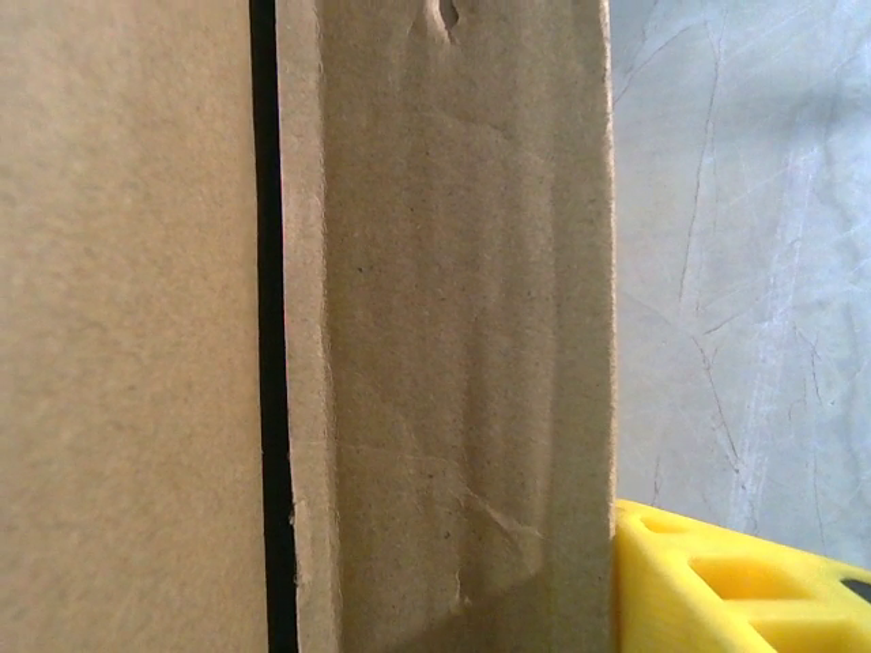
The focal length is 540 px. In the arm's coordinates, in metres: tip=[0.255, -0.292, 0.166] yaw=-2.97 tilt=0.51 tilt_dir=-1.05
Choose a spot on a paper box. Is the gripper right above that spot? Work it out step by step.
Paper box: at (449, 342)
Spot straight below the gripper: (432, 530)
Gap right in the image ≈ 0.007 m
Gap up in the image ≈ 0.032 m
Image right, in the arm's axes = (cos(yaw), sin(yaw)) = (cos(-2.97), sin(-2.97)) = (-0.985, -0.171)
Image up, in the arm's axes = (-sin(yaw), cos(yaw)) = (0.171, -0.985)
Move = gap right * image right + gap up * image up = 0.007 * (-0.985, -0.171) + 0.032 * (0.171, -0.985) = (-0.001, -0.033) m
Goal = tip + move = (0.255, -0.292) + (-0.001, -0.033) = (0.254, -0.325) m
Length of the move = sqrt((-0.001)^2 + (-0.033)^2) = 0.033 m
Lined up (within 0.02 m)? 0.033 >= 0.02, so no
